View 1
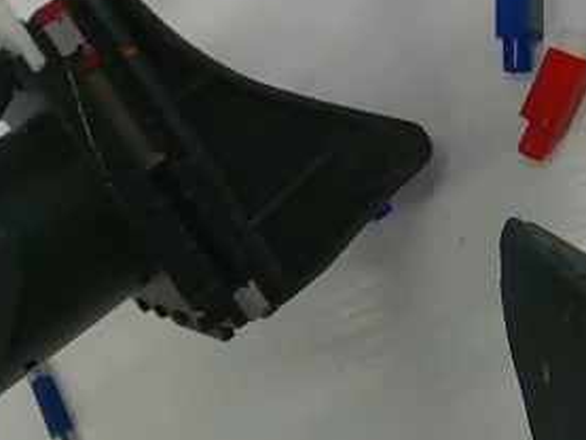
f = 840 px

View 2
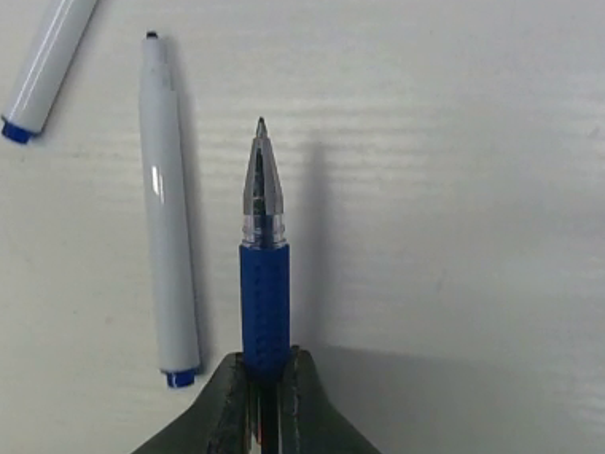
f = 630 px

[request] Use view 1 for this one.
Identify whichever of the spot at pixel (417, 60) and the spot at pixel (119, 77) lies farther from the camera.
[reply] the spot at pixel (417, 60)
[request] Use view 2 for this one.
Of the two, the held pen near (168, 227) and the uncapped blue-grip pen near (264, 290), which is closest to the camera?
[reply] the uncapped blue-grip pen
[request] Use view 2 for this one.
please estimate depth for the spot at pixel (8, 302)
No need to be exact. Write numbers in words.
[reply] one hundred seventy-three millimetres
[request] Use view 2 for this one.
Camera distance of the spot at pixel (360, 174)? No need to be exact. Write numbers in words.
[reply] one hundred forty-two millimetres
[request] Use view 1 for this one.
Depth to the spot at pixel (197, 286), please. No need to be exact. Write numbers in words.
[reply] two hundred eight millimetres
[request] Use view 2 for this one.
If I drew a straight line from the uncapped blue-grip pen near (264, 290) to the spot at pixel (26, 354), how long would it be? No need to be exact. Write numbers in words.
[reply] eighty-six millimetres
